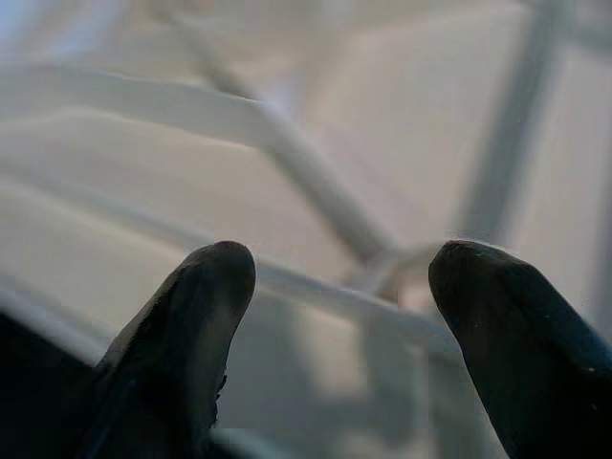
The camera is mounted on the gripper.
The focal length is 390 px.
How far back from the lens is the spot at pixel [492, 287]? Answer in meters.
0.075 meters
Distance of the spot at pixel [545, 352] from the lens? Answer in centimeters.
6.1 centimeters
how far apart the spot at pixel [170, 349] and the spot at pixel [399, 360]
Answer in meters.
0.070 meters
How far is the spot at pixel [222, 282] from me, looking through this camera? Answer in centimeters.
8.2 centimeters
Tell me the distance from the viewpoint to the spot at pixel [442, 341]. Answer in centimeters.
10.9 centimeters
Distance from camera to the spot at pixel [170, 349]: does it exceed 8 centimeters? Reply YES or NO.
NO
